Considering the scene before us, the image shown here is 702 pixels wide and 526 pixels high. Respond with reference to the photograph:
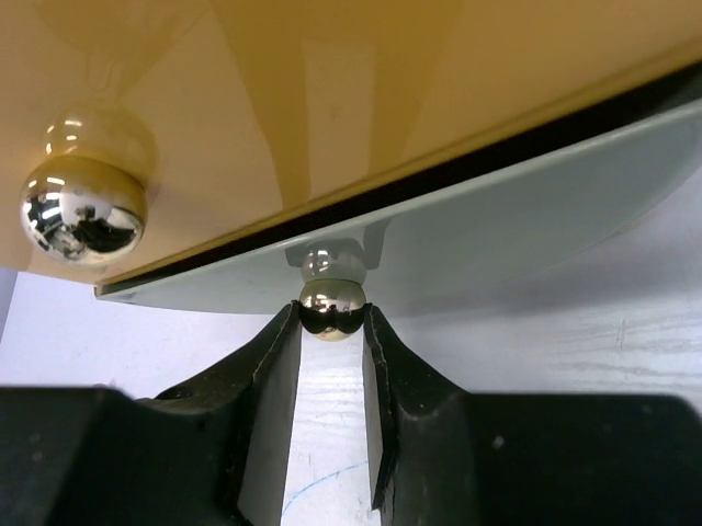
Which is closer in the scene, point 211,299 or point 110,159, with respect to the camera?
point 110,159

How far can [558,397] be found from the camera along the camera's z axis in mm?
34

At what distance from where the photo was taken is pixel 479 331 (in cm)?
16.9

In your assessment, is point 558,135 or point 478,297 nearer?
point 558,135

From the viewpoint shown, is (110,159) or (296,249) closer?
(110,159)

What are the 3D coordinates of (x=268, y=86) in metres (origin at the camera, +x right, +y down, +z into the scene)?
(-0.012, -0.026, 0.061)

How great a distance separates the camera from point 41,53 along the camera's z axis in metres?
0.057

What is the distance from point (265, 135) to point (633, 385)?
13.1 cm

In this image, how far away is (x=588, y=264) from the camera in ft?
0.487

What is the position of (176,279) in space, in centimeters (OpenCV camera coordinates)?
(-5.8, 0.3, 14.2)

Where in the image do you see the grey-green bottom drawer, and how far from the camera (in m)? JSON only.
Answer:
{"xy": [494, 230], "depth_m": 0.100}

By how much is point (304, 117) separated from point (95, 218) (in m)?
0.045

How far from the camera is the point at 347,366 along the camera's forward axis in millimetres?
208

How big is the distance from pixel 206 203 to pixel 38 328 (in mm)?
621

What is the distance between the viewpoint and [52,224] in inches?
3.09

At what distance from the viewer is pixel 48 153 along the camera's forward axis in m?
0.078

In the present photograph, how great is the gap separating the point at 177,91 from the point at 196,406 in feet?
0.152

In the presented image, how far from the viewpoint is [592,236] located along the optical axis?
4.00 inches
